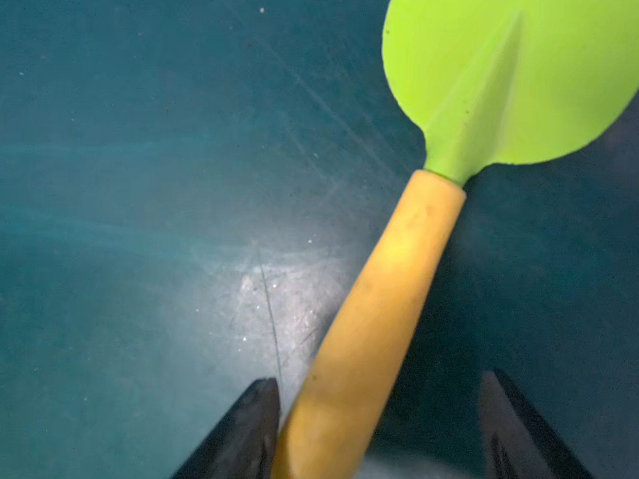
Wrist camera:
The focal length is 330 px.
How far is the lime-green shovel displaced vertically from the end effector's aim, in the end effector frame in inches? 3.6 inches up.
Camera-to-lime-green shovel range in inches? 3.5 inches.
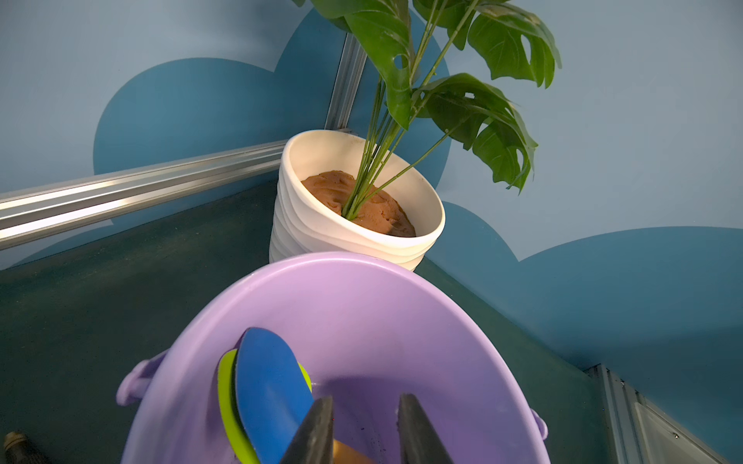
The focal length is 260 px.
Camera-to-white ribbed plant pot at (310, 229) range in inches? 9.6 inches.
